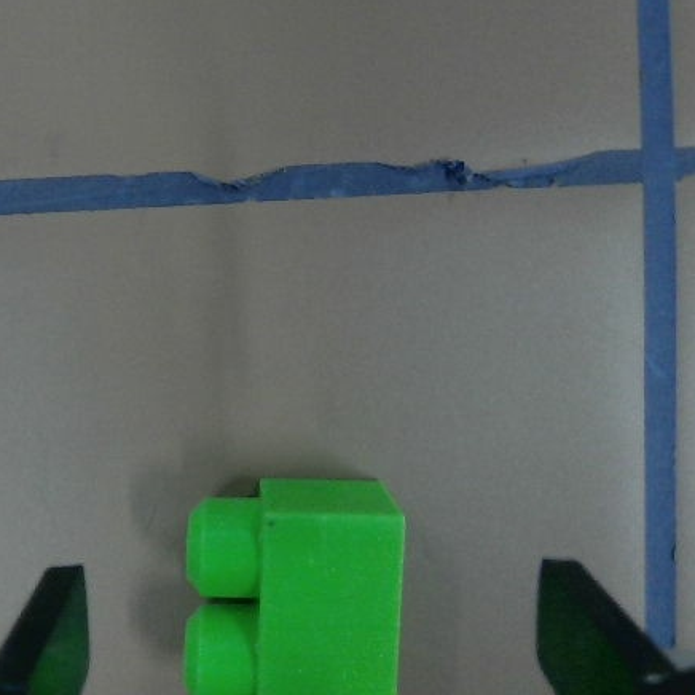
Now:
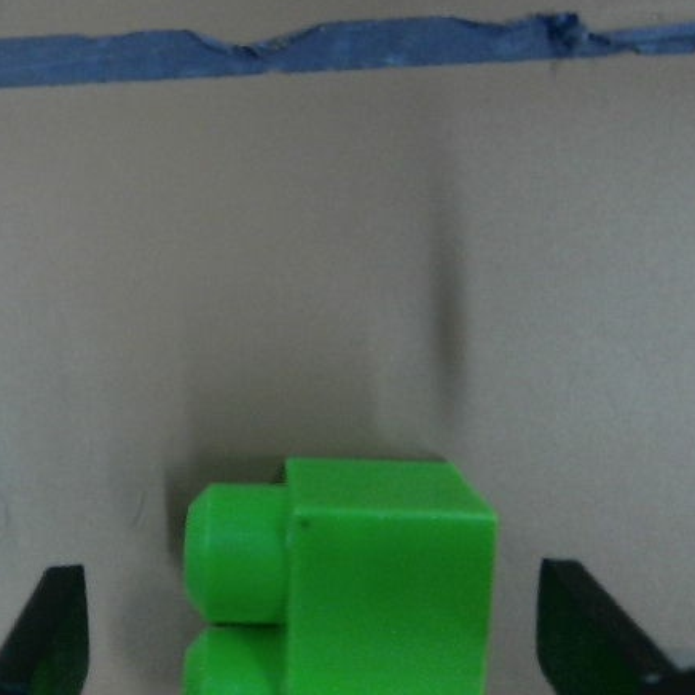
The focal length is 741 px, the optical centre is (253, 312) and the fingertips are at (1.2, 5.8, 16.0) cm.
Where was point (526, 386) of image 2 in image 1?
[434, 425]
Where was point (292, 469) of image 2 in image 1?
[263, 486]
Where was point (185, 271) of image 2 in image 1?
[186, 343]
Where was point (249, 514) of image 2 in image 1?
[232, 518]
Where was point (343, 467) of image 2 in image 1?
[300, 484]
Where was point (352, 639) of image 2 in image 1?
[305, 608]
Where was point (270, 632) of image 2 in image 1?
[247, 605]
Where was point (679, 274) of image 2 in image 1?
[546, 343]
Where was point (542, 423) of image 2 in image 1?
[446, 452]
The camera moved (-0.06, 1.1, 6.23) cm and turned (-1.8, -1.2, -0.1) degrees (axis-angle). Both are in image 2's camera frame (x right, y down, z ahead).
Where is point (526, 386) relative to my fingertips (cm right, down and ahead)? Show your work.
Same point in image 1: (434, 425)
Lens distortion: small
With the camera's turn undone = (434, 425) rotated by (1.8, 1.2, 0.1) degrees = (450, 402)
Shift in x = 450 - 526 = -76 px
Pixels from centre = 450 - 253 = 197 px
Depth = (focal length * move right - pixels from centre * move ahead) / shift = (741 * (-0.06) - 197 * 6.23) / (-76) = (-44.46 - 1227.31) / (-76) = -1271.77 / (-76) = 16.7 cm
Right of the camera = (x - centre x) * depth / focal length = (526 - 253) * 16.7 / 741 = 6.2 cm
Down from the camera = (y - centre y) * depth / focal length = (386 - 312) * 16.7 / 741 = 1.7 cm
Offset = (right, down, depth) - fingertips = (6.2, 1.7, 16.7) - (1.2, 5.8, 16.0) = (5.0, -4.1, 0.7) cm
Is that point where the fingertips would close? no
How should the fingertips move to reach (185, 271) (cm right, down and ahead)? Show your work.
Same point in image 1: (186, 343)
Lens distortion: small
With the camera's turn undone = (186, 343) rotated by (1.8, 1.2, 0.1) degrees = (202, 320)
Shift in y = 320 - 271 = 49 px
Pixels from centre = 320 - 312 = 8 px
Depth = (focal length * move down - pixels from centre * move ahead) / shift = (741 * 1.1 - 8 * 6.23) / 49 = (815.1 - 49.84) / 49 = 765.26 / 49 = 15.6 cm
Right of the camera = (x - centre x) * depth / focal length = (185 - 253) * 15.6 / 741 = -1.4 cm
Down from the camera = (y - centre y) * depth / focal length = (271 - 312) * 15.6 / 741 = -0.9 cm
Offset = (right, down, depth) - fingertips = (-1.4, -0.9, 15.6) - (1.2, 5.8, 16.0) = (-2.6, -6.7, -0.4) cm
Is that point where the fingertips would close? no
